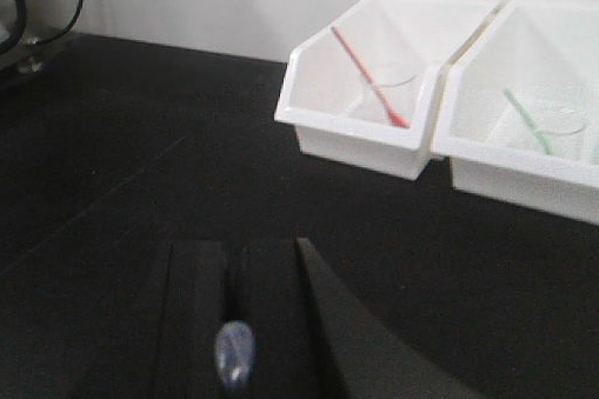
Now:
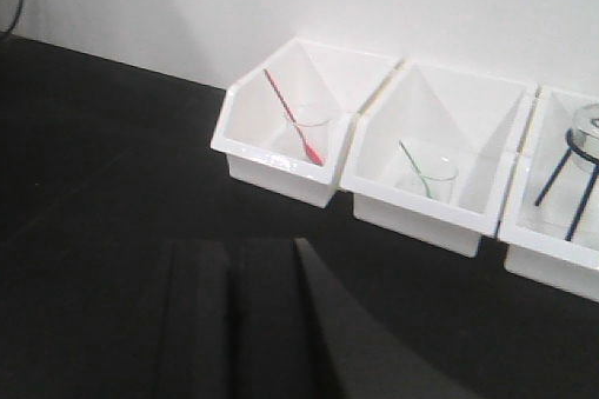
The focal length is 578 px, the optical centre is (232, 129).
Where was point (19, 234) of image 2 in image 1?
[72, 225]
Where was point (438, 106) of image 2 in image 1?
[552, 53]
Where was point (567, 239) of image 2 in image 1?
out of view
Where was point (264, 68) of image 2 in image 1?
[332, 28]
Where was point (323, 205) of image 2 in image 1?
[412, 176]
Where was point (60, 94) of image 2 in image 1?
[124, 84]
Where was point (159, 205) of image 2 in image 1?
[221, 187]
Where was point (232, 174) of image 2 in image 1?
[303, 149]
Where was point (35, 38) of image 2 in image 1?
[102, 33]
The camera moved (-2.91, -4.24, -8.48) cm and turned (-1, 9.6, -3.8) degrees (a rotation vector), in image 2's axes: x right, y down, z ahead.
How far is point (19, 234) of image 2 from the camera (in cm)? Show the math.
Match in image 1: (72, 225)
Lens distortion: small
Without the rotation = (72, 225) rotated by (1, -9.6, 3.8) degrees = (-44, 206)
Shift in x = -44 - 19 = -63 px
Pixels from centre = -44 - 232 = -276 px
Depth = (focal length × move right - pixels from centre × move ahead) / shift = (578 × (-2.91) - (-276) × (-8.48)) / (-63) = (-1681.98 - 2340.48) / (-63) = -4022.46 / (-63) = 63.8 cm
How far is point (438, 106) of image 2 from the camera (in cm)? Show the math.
Match in image 1: (552, 53)
Lens distortion: small
Without the rotation = (552, 53) rotated by (1, -9.6, 3.8) degrees = (440, 65)
Shift in y = 65 - 106 = -41 px
Pixels from centre = 65 - 129 = -64 px
Depth = (focal length × move down - pixels from centre × move ahead) / shift = (578 × (-4.24) - (-64) × (-8.48)) / (-41) = (-2450.72 - 542.72) / (-41) = -2993.44 / (-41) = 73.0 cm
